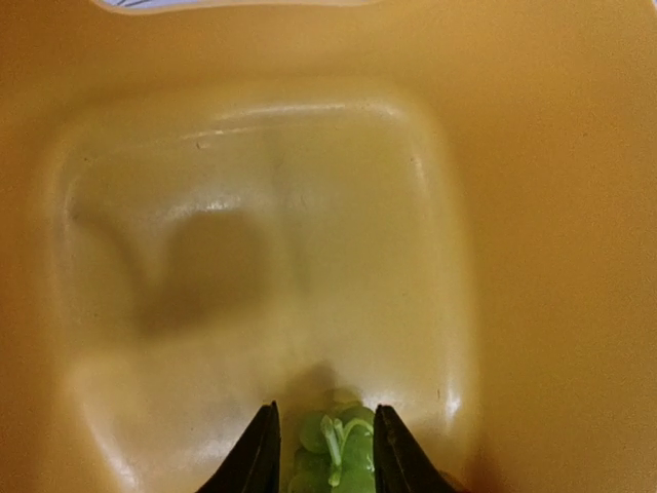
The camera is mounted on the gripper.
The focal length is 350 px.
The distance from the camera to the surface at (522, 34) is 0.084m.
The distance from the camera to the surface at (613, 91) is 0.072m.
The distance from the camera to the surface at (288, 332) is 0.140m.
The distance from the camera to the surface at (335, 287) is 0.145m.
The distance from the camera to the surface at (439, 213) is 0.156m.
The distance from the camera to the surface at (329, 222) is 0.143m.
